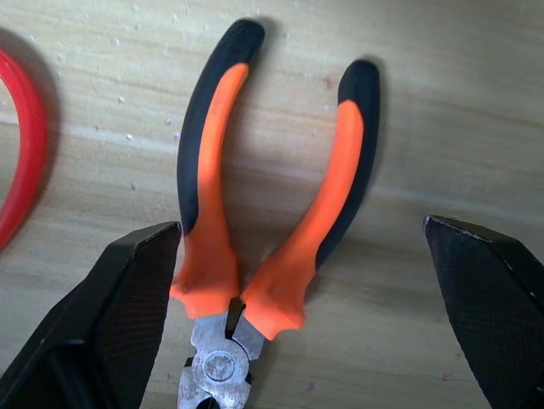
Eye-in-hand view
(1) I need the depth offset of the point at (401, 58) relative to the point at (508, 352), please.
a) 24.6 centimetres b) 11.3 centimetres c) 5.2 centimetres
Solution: c
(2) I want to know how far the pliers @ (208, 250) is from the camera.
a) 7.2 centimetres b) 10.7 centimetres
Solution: b
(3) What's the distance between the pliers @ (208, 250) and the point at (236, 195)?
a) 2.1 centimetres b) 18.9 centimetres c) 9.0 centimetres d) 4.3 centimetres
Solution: a
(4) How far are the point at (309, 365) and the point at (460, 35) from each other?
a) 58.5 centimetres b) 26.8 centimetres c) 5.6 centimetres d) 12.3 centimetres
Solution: d
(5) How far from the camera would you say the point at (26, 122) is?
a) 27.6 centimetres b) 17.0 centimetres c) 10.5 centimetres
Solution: c
